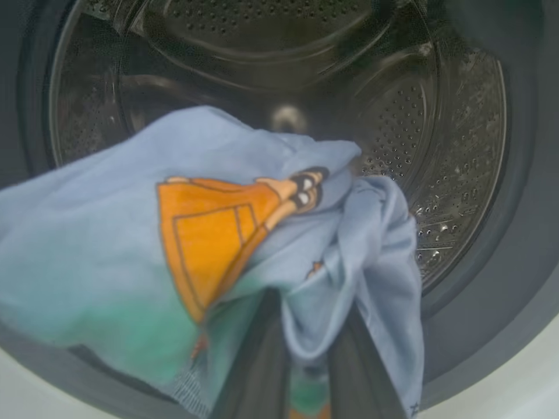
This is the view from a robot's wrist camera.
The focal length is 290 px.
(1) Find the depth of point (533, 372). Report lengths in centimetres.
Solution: 17.2 centimetres
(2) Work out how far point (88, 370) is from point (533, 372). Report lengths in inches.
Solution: 11.7 inches
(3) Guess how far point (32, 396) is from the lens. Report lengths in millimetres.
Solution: 167 millimetres
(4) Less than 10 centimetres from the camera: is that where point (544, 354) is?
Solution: No
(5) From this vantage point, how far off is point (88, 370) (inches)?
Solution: 7.0 inches
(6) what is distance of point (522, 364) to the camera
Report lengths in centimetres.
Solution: 17.3 centimetres
